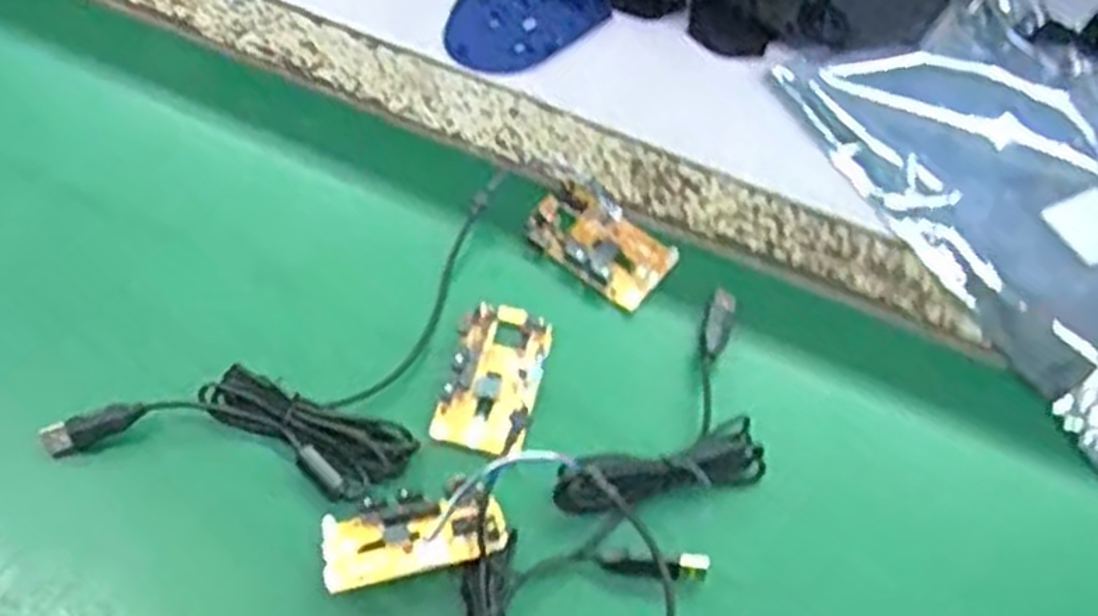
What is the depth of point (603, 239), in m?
0.543
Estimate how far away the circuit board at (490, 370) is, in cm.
50.0
